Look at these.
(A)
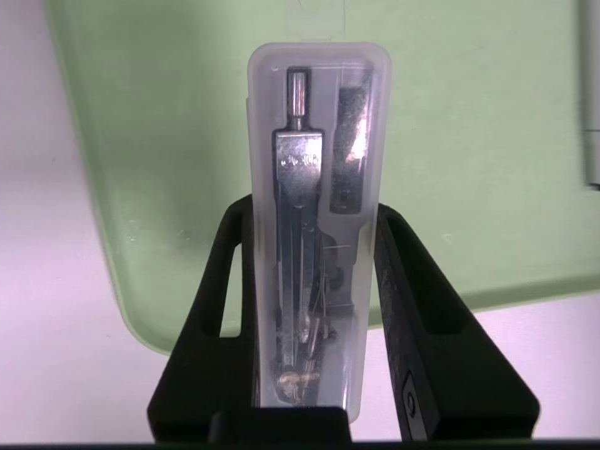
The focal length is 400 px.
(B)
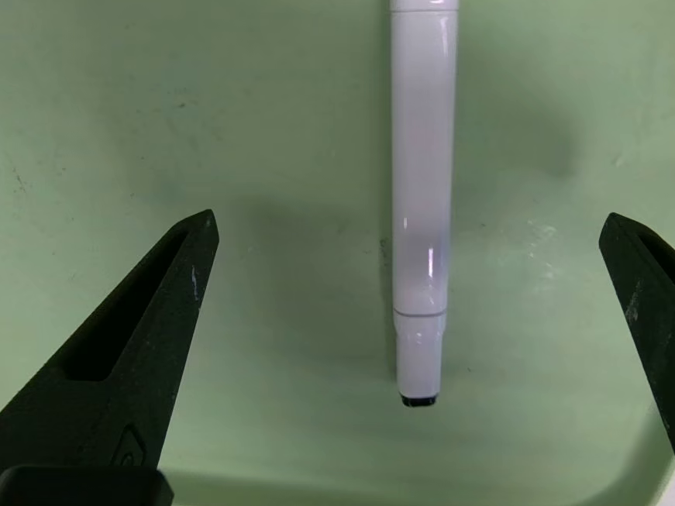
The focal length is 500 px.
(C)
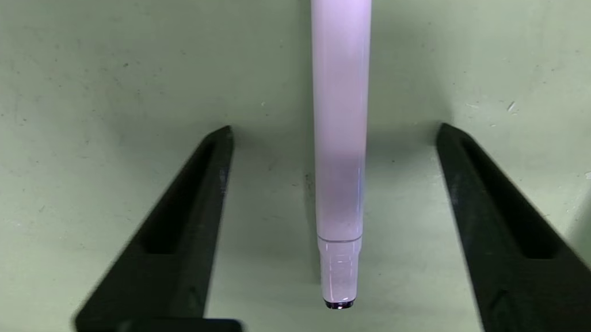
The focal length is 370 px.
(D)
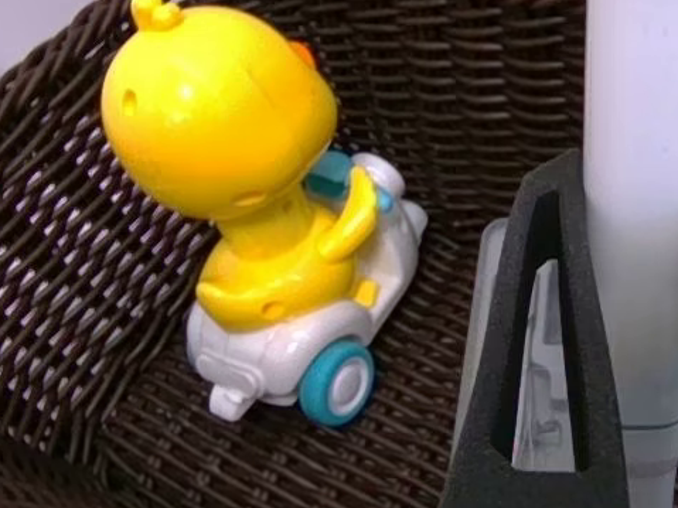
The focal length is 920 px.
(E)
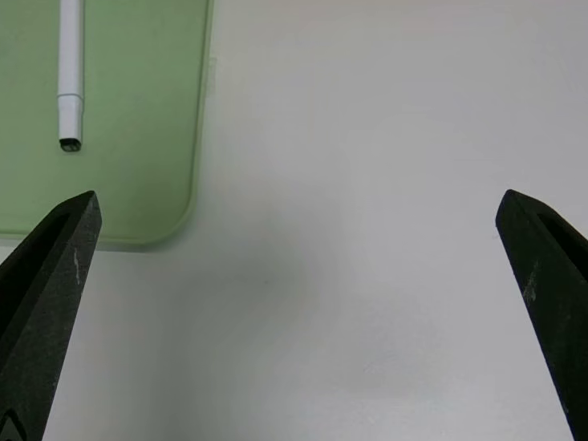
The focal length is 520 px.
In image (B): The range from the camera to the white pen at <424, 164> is 12.7 cm.
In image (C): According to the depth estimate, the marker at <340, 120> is 10.5 cm from the camera.
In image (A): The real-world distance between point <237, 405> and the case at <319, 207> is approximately 7.1 cm.
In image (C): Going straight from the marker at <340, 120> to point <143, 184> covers 7.7 cm.
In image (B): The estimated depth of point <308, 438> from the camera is 18.9 cm.
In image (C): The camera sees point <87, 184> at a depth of 13.7 cm.
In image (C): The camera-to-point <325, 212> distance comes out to 12.2 cm.
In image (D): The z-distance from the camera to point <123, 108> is 23.6 cm.
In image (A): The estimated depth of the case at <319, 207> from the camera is 13.3 cm.
